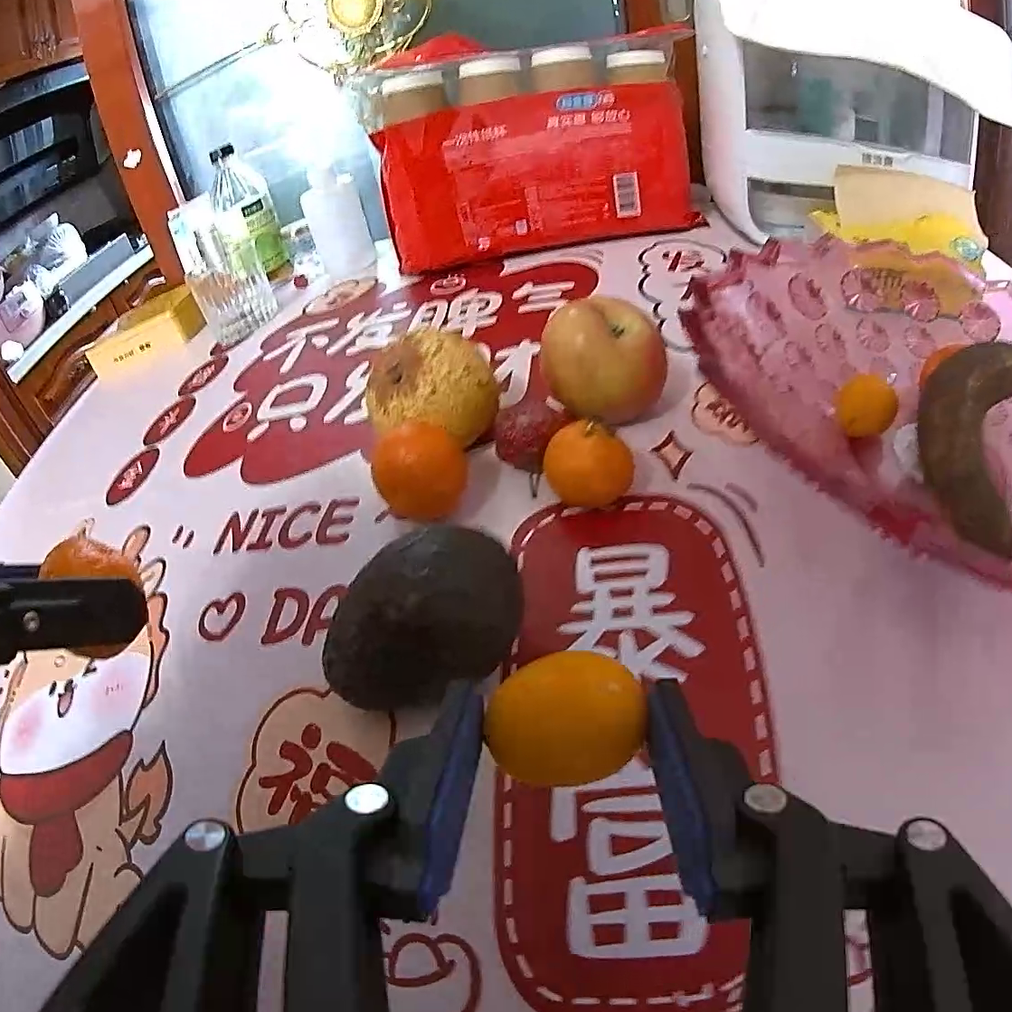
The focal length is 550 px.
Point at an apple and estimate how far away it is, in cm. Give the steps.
Position in the image: (605, 362)
Edge pixels: (540, 344), (667, 376)
Size in pixels = √((667 − 540)² + (376 − 344)²) = 131 px
Actual size ≈ 6.5 cm
Depth = focal length × actual size ÷ size in pixels = 550 × 6.5 ÷ 131 = 27.3 cm
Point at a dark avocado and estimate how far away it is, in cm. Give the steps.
Position in the image: (427, 619)
Edge pixels: (367, 562), (480, 685)
Size in pixels = √((480 − 367)² + (685 − 562)²) = 167 px
Actual size ≈ 5.6 cm
Depth = focal length × actual size ÷ size in pixels = 550 × 5.6 ÷ 167 = 18.4 cm
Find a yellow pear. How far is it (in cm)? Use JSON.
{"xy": [431, 384], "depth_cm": 24.8}
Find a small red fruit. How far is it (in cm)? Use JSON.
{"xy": [526, 436], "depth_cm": 25.2}
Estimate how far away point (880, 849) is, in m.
0.068
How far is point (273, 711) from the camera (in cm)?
20.3
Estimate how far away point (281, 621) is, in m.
0.232
